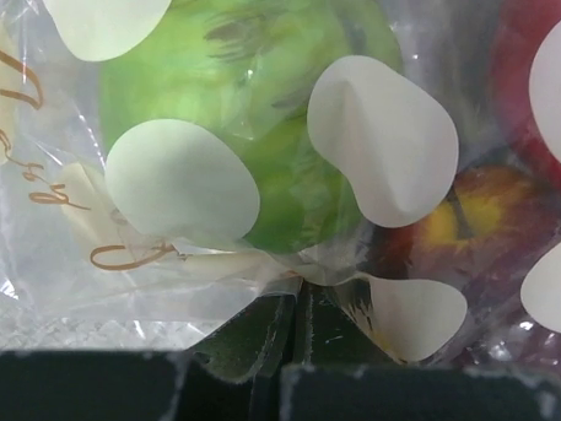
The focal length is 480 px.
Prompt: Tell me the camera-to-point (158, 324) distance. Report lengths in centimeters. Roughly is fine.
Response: 20 centimetres

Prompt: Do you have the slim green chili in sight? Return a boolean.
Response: false

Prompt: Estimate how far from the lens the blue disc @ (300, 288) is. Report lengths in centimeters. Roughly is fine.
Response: not visible

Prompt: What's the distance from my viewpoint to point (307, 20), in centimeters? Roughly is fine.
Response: 12 centimetres

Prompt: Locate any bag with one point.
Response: (4, 237)

